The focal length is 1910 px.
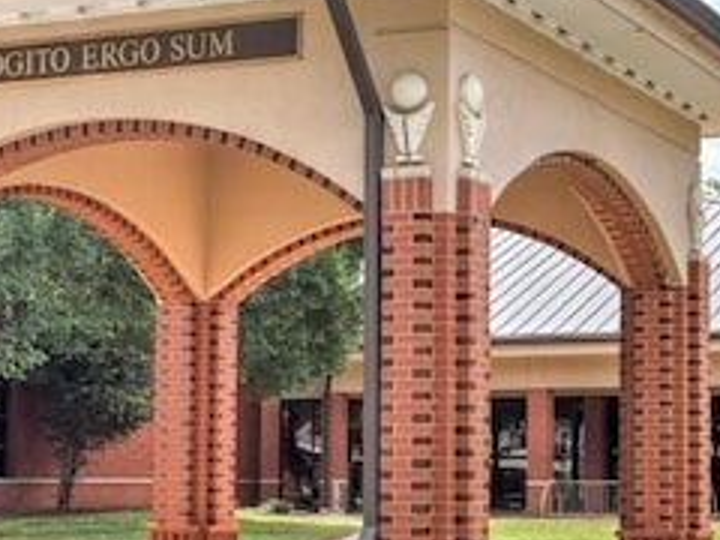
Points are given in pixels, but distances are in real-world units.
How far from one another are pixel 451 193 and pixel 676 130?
5081 millimetres

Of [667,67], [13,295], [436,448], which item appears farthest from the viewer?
[13,295]

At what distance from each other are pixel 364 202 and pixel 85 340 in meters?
19.8

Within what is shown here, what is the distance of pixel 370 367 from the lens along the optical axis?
491 inches

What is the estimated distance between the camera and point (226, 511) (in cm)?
1786

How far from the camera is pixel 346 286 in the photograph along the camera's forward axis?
31.6 meters

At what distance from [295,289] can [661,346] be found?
577 inches

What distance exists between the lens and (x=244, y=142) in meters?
13.3

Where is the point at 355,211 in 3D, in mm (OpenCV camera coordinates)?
(-38, -518, 16925)

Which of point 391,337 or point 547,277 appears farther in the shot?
point 547,277

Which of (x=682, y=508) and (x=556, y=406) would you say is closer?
(x=682, y=508)

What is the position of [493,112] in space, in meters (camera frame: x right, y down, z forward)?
(0.92, -1.08, 13.08)

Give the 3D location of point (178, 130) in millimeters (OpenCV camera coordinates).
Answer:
(-1286, -992, 13656)

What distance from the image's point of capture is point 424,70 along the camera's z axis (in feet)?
41.1

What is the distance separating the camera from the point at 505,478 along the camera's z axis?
3794cm

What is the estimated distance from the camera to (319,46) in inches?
511

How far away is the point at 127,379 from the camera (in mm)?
34139

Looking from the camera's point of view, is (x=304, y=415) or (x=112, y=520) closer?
(x=112, y=520)

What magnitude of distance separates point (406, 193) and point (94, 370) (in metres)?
22.2

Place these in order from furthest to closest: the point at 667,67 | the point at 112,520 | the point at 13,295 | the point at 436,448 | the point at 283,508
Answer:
the point at 283,508 → the point at 112,520 → the point at 13,295 → the point at 667,67 → the point at 436,448

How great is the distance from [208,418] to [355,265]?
1489 cm

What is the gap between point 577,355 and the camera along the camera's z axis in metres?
35.8

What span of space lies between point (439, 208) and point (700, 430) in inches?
201
